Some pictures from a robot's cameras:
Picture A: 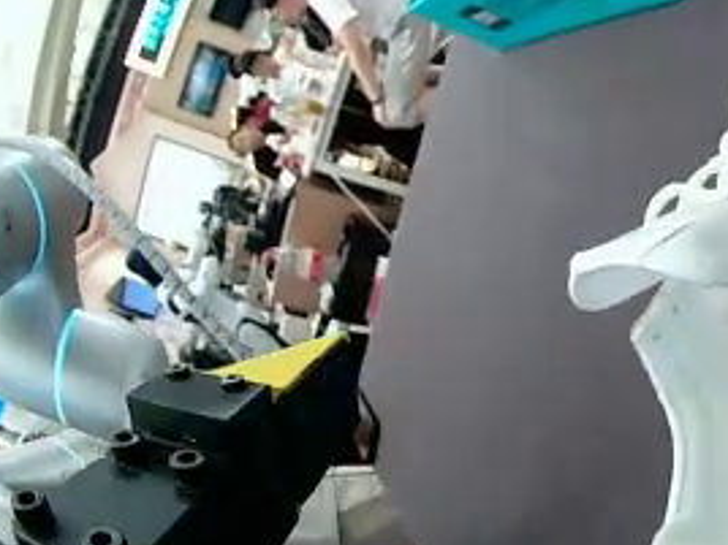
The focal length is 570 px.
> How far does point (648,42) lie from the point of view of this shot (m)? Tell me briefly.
Around 0.40 meters.
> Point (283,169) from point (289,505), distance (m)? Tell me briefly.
Around 3.05 meters.
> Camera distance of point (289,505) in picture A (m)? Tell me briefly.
About 0.10 meters from the camera.
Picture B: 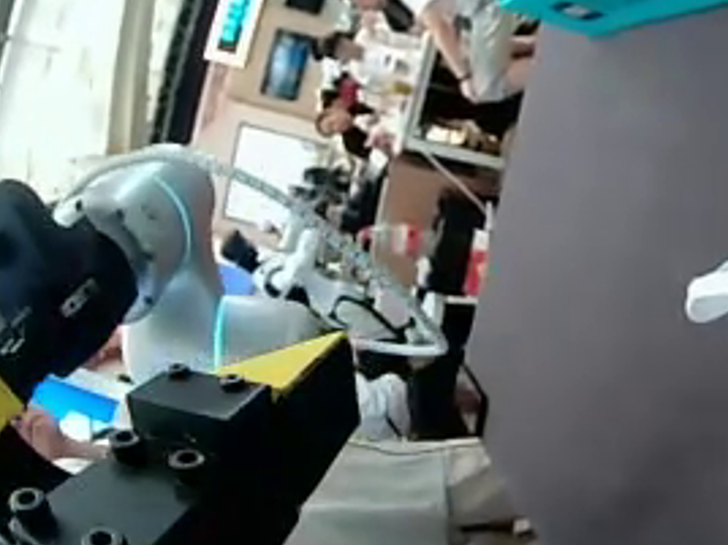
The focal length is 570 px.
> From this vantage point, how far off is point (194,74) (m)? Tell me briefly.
Somewhere near 6.81 meters.
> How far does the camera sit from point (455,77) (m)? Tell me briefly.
Maybe 2.59 meters.
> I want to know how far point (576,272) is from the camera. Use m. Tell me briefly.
0.64 meters from the camera.
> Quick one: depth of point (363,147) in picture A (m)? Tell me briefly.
About 2.76 meters.
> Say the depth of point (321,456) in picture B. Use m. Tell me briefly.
About 0.11 meters.
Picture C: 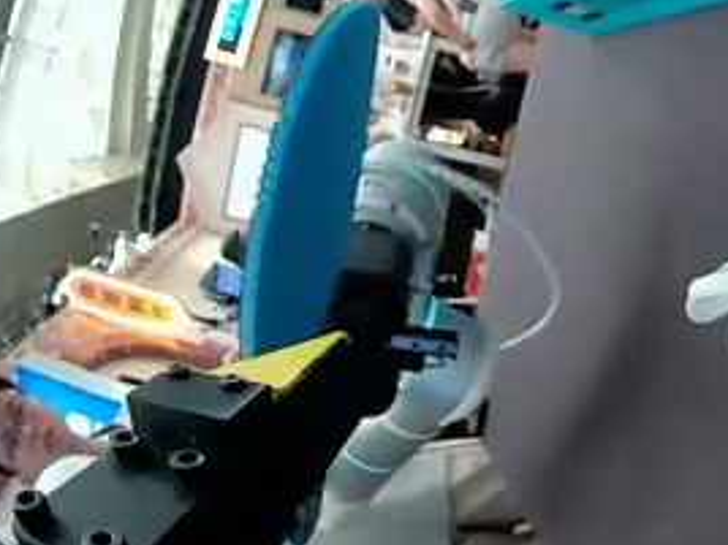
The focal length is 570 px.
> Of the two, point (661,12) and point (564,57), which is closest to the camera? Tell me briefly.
Looks like point (661,12).
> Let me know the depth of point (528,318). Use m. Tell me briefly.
0.78 meters or so.
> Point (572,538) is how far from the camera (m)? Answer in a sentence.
The camera is 0.57 meters from point (572,538).
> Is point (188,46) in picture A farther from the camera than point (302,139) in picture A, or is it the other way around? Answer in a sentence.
It would be point (188,46) in picture A.
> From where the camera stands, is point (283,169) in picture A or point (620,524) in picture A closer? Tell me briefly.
Point (620,524) in picture A, it seems.
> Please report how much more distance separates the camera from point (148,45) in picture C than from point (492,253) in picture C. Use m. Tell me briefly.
Around 5.47 meters deeper.
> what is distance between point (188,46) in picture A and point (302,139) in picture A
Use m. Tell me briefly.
Just about 4.49 meters.
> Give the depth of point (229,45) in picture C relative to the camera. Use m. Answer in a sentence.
It's roughly 6.60 meters from the lens.
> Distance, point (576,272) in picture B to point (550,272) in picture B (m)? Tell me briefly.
Roughly 0.08 meters in a straight line.
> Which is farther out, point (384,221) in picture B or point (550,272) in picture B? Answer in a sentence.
Point (384,221) in picture B is further.
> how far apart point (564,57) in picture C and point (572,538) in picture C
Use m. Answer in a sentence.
It's about 0.66 meters.
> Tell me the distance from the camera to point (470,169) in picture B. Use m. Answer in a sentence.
Point (470,169) in picture B sits about 2.76 meters away.
